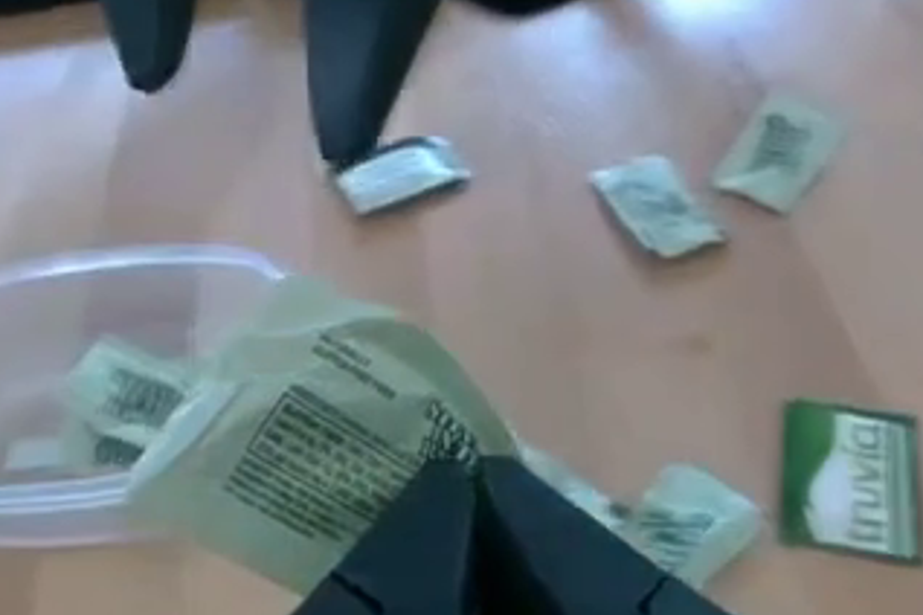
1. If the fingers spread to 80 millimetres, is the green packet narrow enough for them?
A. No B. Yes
B
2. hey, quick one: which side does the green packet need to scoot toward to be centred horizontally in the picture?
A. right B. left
B
